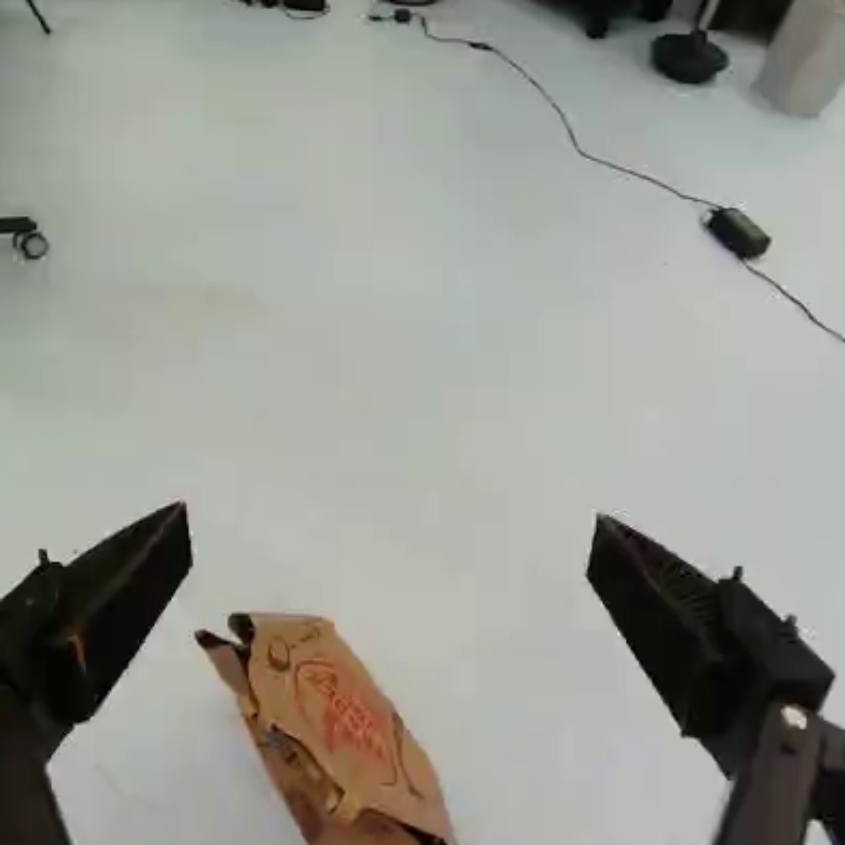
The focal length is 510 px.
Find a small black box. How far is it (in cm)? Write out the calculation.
Position in the image: (738, 232)
Endpoints: (710, 209), (763, 256)
Size in pixels = sqrt((763 - 710)^2 + (256 - 209)^2) = 71 px
Real size: about 21.2 cm
Depth = focal length * real size / size in pixels = 510 * 21.2 / 71 = 152.3 cm
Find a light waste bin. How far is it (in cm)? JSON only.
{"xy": [820, 48], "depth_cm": 187.6}
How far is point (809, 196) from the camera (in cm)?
172.9
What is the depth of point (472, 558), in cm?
97.0
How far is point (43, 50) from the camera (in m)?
2.031
